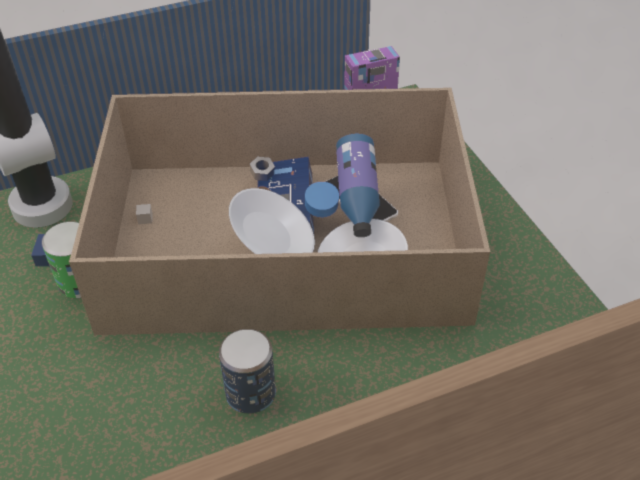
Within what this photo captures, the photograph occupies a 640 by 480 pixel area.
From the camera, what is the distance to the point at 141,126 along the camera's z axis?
57.99 inches

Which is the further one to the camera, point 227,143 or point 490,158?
point 490,158

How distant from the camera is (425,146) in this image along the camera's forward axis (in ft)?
4.998

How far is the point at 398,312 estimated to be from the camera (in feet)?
4.110

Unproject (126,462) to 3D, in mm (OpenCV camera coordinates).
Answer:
(-267, 307, 1121)

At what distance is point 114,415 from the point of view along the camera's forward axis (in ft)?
3.848

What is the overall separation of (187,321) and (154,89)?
73.0 cm

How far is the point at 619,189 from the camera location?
2634 millimetres

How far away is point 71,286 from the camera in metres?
1.301

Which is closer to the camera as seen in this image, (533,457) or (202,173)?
(533,457)

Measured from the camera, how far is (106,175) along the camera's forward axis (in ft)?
4.422

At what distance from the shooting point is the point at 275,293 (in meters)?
1.213

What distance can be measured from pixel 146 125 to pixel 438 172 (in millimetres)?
548

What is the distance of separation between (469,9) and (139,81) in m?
2.041

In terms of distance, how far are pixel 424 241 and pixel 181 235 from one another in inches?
16.71

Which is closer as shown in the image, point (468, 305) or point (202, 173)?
point (468, 305)

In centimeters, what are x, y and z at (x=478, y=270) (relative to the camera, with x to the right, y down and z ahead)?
(23.2, 4.5, 118.7)
